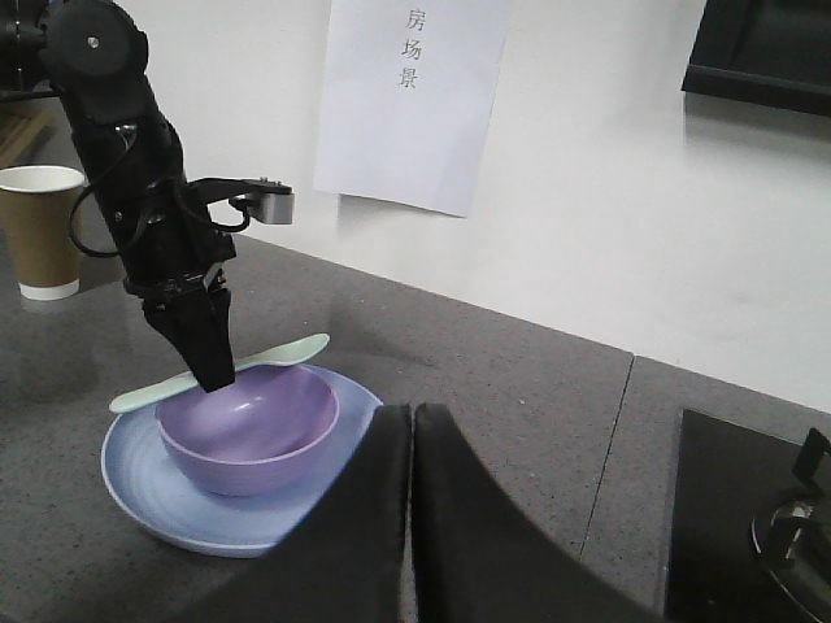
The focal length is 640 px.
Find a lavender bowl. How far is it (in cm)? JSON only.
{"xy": [247, 438], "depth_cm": 54.0}
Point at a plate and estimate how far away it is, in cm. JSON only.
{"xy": [203, 522], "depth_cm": 45.1}
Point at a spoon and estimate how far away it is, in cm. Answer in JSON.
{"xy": [299, 351], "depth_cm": 55.4}
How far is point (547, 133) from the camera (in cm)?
74.7
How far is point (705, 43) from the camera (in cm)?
60.8
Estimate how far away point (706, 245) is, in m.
0.72
